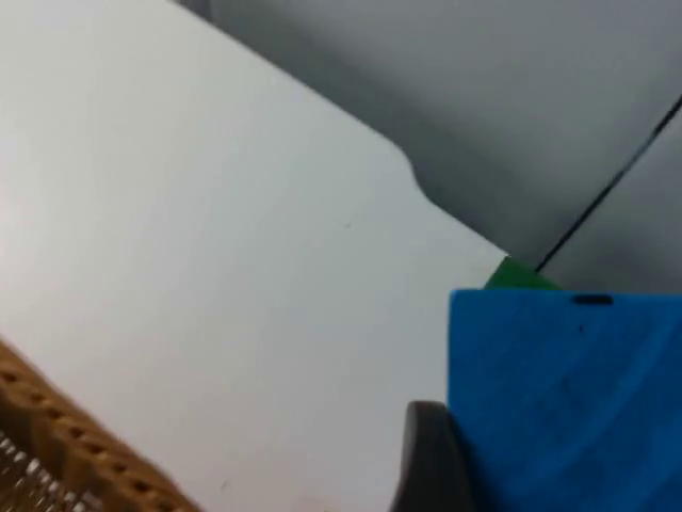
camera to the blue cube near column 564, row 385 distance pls ~12.1 cm
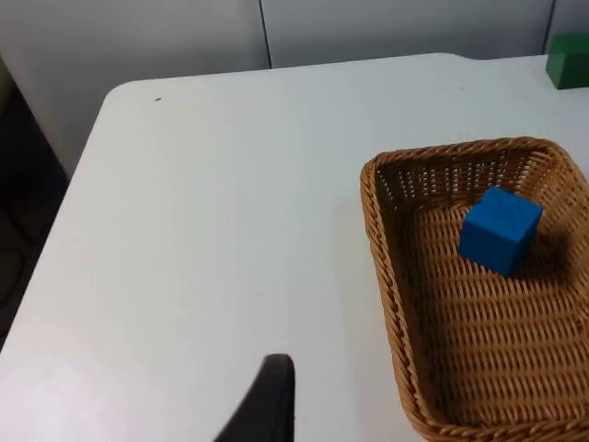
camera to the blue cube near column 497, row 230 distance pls ~48.4 cm
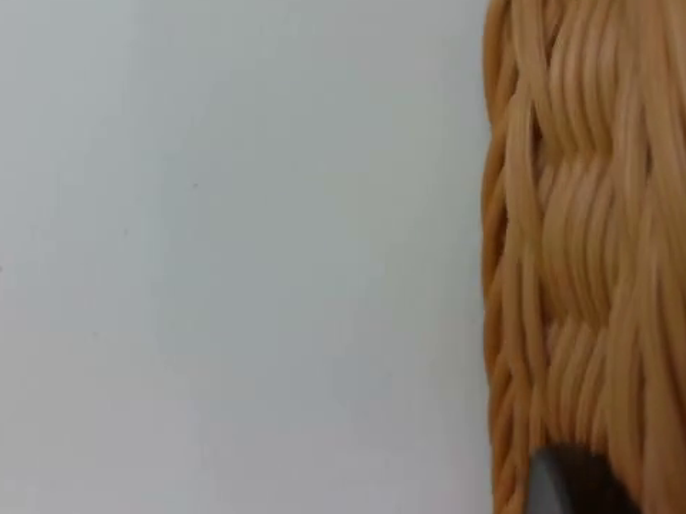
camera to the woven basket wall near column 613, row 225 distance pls ~11.2 cm
